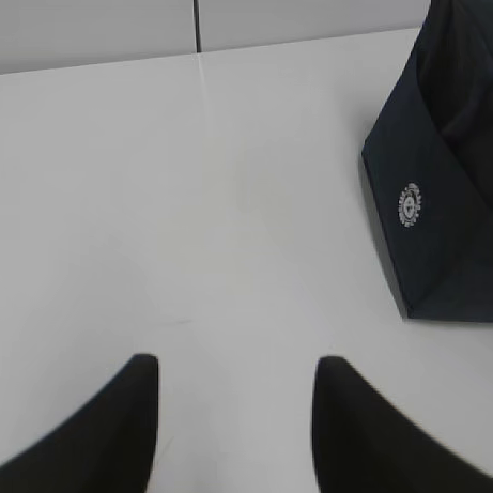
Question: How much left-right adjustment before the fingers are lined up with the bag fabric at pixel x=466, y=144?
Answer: In the left-right direction, the bag fabric at pixel x=466, y=144 is displaced from the claw by 15.9 centimeters to the right.

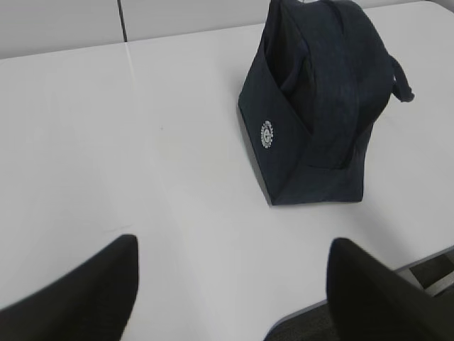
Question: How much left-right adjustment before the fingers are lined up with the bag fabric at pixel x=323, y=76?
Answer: In the left-right direction, the bag fabric at pixel x=323, y=76 is displaced from the claw by 8.8 centimeters to the right.

